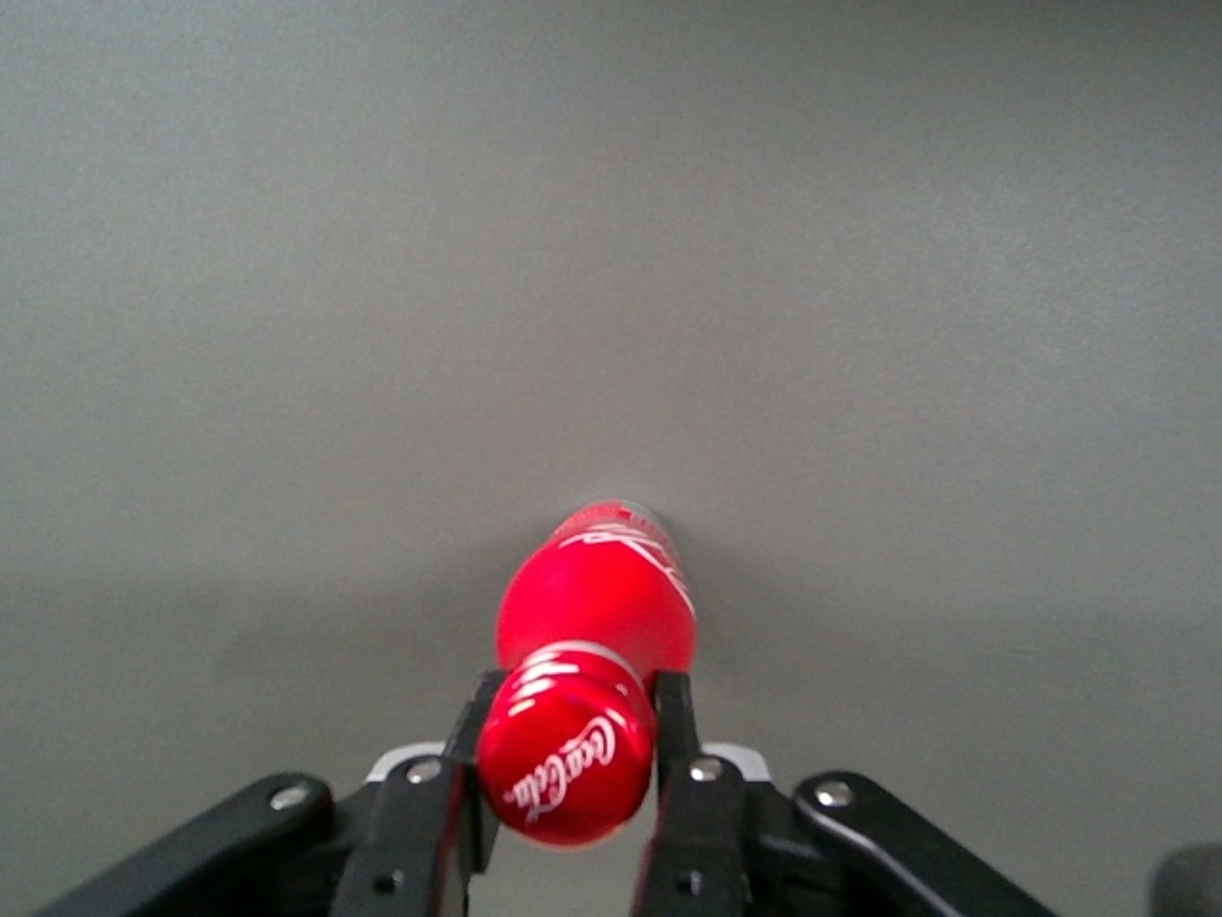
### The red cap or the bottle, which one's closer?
the red cap

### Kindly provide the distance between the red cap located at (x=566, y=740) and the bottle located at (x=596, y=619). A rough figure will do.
5 cm

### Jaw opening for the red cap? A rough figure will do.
3 cm

